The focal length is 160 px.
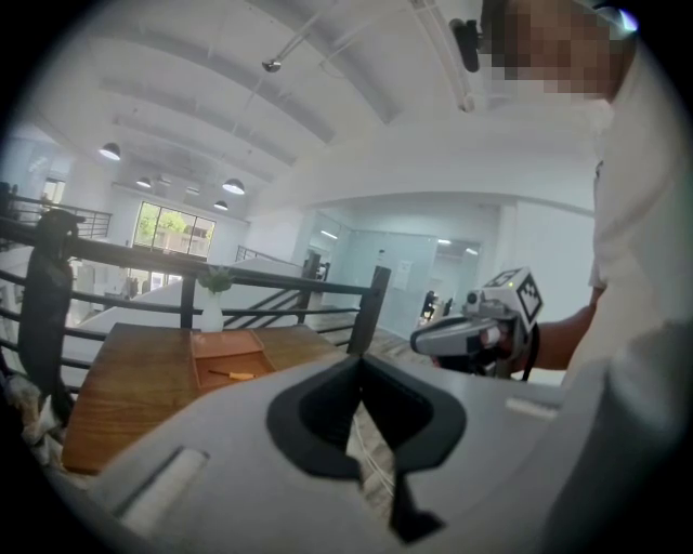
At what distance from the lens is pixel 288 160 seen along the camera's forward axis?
3.754 metres

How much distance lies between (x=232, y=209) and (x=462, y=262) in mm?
7816

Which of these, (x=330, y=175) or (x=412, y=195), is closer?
(x=412, y=195)

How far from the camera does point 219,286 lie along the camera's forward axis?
0.555m

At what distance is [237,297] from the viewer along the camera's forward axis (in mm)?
1947

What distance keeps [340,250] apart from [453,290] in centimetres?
326.7

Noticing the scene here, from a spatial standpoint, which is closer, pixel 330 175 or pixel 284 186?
pixel 330 175

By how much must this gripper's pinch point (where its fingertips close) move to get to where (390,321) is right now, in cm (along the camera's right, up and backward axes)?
(87.4, -108.1, -375.3)

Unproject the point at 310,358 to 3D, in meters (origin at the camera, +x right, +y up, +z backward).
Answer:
(-0.200, -0.378, -0.682)

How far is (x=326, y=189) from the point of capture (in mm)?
2730

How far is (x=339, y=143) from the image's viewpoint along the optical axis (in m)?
2.806

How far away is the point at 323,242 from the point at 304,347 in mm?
4132

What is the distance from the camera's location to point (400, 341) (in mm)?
3368

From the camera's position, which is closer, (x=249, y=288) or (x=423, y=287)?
(x=249, y=288)

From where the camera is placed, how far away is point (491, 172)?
117.1 cm

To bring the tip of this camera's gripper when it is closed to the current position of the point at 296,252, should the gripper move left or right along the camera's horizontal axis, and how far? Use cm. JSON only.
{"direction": "left", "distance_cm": 136.3}

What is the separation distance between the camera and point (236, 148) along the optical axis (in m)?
3.113

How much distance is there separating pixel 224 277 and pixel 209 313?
0.167 meters

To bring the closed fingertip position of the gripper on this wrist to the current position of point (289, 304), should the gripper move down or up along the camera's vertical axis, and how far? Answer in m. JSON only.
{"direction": "down", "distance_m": 0.452}

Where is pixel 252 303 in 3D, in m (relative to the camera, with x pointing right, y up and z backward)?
(-1.480, -0.408, -2.149)

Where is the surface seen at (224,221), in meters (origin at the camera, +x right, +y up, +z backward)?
(-5.080, 2.139, -5.264)

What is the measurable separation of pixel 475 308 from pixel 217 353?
0.683m

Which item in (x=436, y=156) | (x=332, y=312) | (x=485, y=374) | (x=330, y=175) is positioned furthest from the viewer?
(x=330, y=175)

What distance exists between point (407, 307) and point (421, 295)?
43.1cm

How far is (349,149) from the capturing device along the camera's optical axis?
256.2 cm

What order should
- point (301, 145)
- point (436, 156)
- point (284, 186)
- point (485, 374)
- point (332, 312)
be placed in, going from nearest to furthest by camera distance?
point (485, 374) → point (332, 312) → point (436, 156) → point (301, 145) → point (284, 186)

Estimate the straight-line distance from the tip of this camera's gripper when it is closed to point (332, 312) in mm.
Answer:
1309
